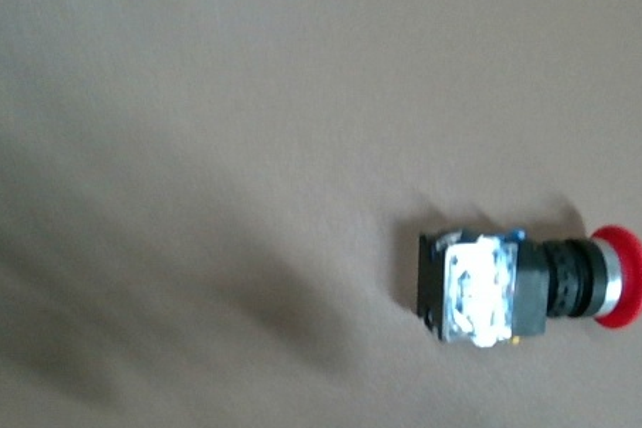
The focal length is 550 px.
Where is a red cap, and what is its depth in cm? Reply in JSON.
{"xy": [629, 250], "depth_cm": 19.1}
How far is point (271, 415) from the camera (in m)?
0.204
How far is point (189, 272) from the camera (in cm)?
18.4
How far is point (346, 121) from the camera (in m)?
0.186
